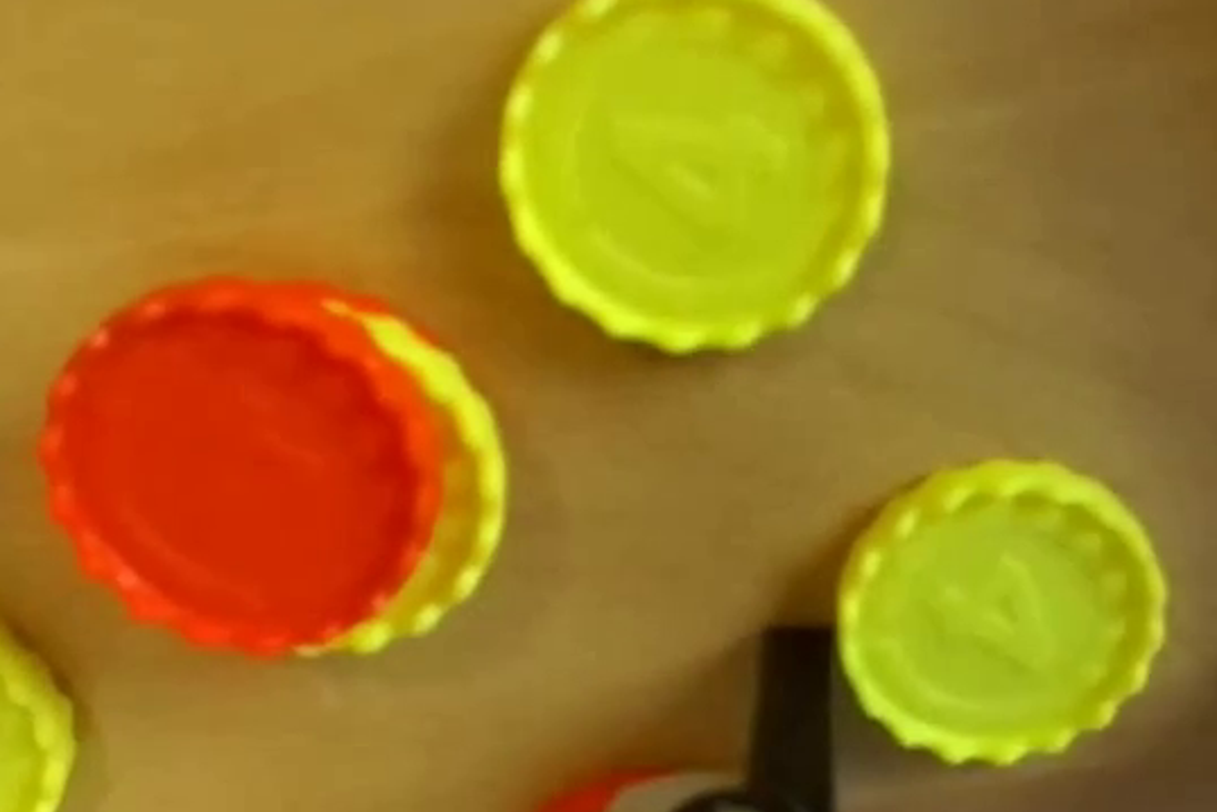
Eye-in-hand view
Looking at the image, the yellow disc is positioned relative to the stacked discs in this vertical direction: down.
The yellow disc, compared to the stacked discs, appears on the right side in the image.
